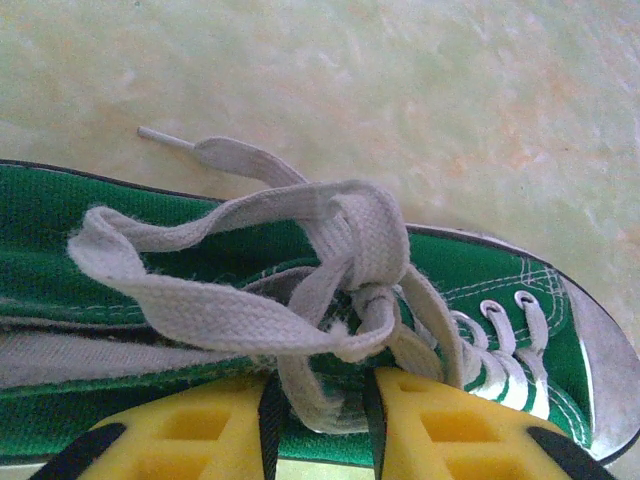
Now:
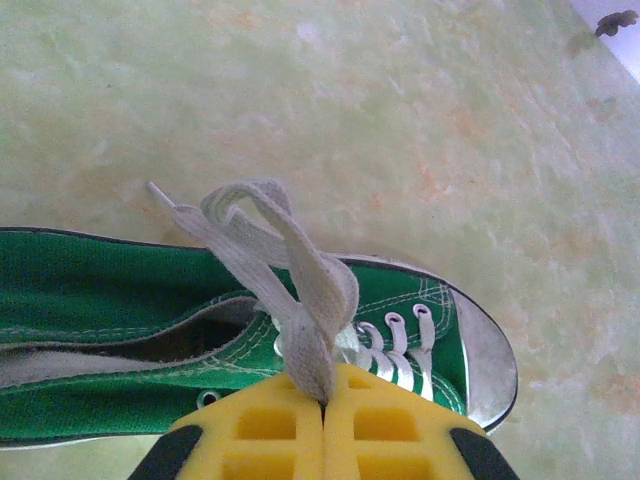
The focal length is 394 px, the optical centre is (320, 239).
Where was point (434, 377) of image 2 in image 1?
[550, 388]
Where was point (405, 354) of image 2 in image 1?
[514, 355]
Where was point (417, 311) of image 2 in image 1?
[520, 300]
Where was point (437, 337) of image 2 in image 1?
[550, 334]
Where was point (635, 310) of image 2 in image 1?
out of view
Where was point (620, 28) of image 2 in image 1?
out of view
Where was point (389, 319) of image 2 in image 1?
[486, 308]
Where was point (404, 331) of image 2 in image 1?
[509, 325]
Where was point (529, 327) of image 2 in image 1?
[635, 328]
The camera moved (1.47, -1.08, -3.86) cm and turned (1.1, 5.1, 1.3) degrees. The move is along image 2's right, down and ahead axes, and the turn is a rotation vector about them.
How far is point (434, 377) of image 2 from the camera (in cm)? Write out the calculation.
Same point in image 1: (550, 388)
Lens distortion: small
With the camera's turn undone = (550, 388) rotated by (-1.1, -5.1, -1.3) degrees = (510, 385)
Disparity in x = 510 - 434 = 76 px
Pixels from centre = 510 - 320 = 190 px
Depth = (focal length × move right - pixels from centre × move ahead) / disparity = (394 × 1.47 - 190 × (-3.86)) / 76 = (579.18 - (-733.4)) / 76 = 1312.58 / 76 = 17.3 cm
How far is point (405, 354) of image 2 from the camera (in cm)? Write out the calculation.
Same point in image 1: (514, 355)
Lens distortion: small
With the camera's turn undone = (514, 355) rotated by (-1.1, -5.1, -1.3) degrees = (476, 355)
Disparity in x = 476 - 405 = 71 px
Pixels from centre = 476 - 320 = 156 px
Depth = (focal length × move right - pixels from centre × move ahead) / disparity = (394 × 1.47 - 156 × (-3.86)) / 71 = (579.18 - (-602.16)) / 71 = 1181.34 / 71 = 16.6 cm
